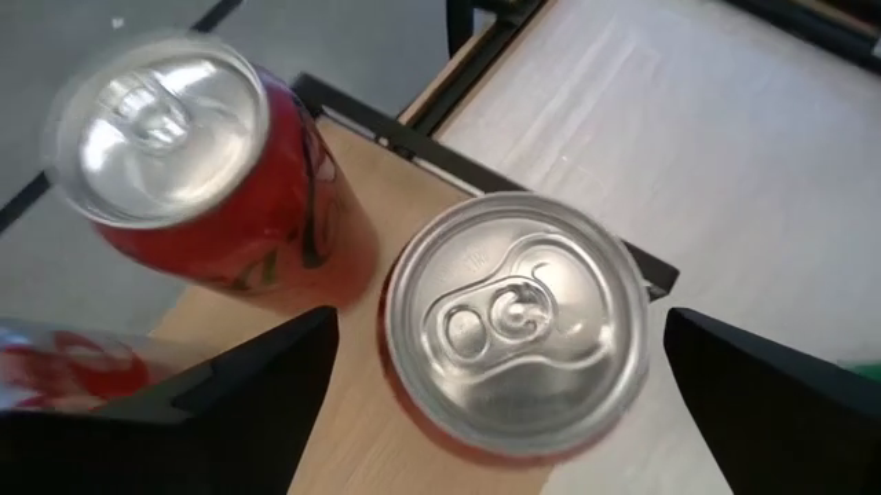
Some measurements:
Which direction word would mislead someone about where the red cola can at pixel (194, 167) is relative to the silver-topped can at pixel (515, 303), left or right? -> right
Camera's view: is rightward or leftward the way to push the red cola can at pixel (194, 167) so it ends up touching the silver-topped can at pixel (515, 303)? -> rightward
